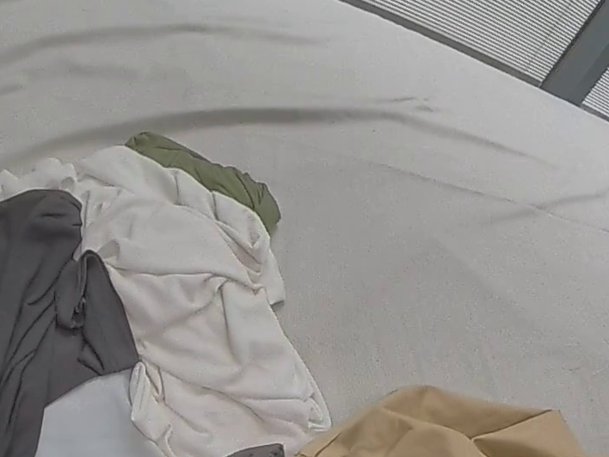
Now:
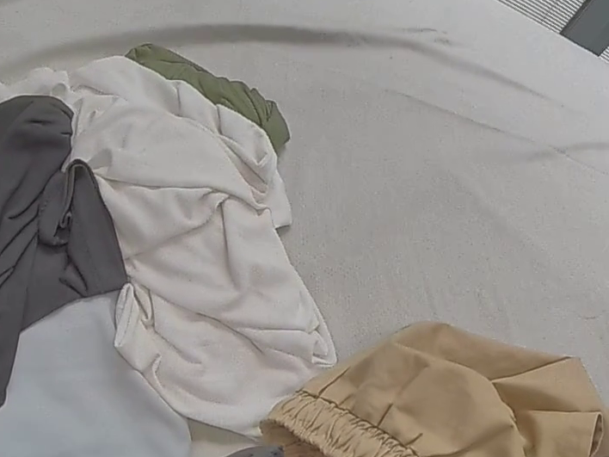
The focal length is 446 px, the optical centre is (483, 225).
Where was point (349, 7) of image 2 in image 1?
[333, 82]
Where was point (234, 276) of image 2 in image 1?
[235, 352]
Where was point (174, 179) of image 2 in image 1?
[176, 266]
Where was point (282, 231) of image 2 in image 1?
[277, 307]
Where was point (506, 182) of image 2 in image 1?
[487, 244]
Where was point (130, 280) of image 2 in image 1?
[141, 359]
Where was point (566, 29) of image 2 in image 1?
[548, 78]
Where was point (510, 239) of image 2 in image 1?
[493, 299]
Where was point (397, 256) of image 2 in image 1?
[385, 324]
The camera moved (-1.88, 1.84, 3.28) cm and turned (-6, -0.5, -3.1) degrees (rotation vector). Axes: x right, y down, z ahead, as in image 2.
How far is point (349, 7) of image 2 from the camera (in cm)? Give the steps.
Same point in image 1: (333, 82)
Lens distortion: too large to triangulate
Depth by eye ~ 64.3 cm
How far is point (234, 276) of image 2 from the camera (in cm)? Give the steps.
Same point in image 1: (235, 352)
Lens distortion: too large to triangulate
Depth by eye ~ 27.0 cm
